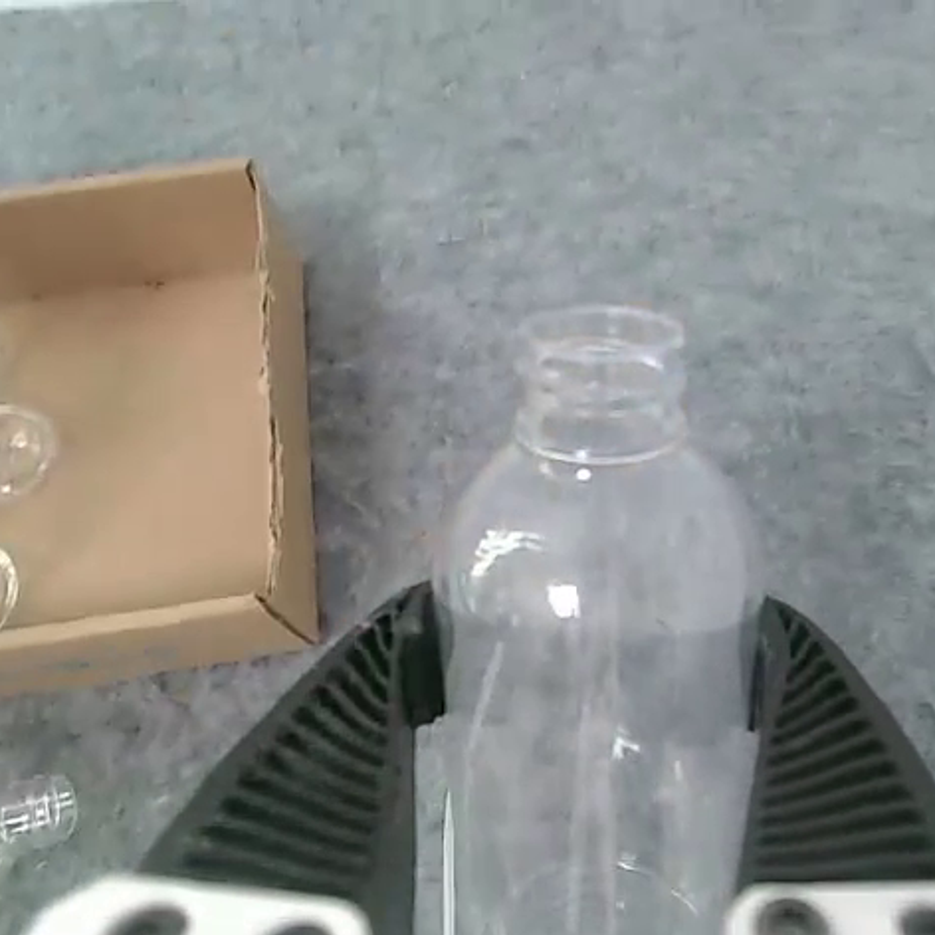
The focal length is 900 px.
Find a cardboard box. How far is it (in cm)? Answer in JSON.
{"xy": [141, 292], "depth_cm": 33.9}
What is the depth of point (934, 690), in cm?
26.9
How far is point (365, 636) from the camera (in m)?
0.122
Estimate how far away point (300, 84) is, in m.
0.377
